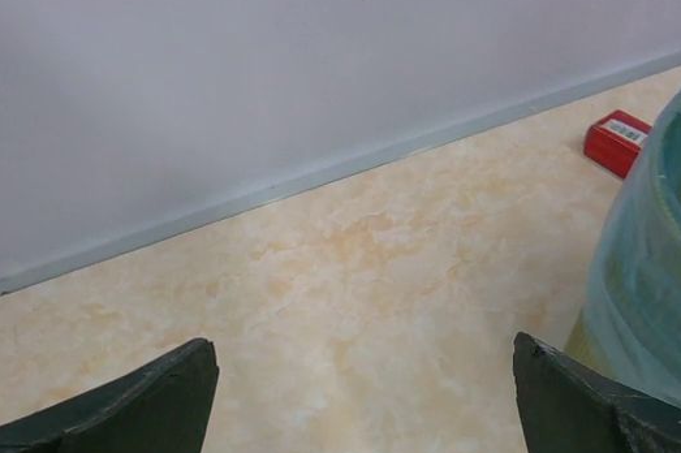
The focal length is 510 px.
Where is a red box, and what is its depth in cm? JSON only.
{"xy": [616, 138], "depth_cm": 56.9}
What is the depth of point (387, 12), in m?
0.515
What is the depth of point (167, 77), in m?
0.488
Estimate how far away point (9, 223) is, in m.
0.553
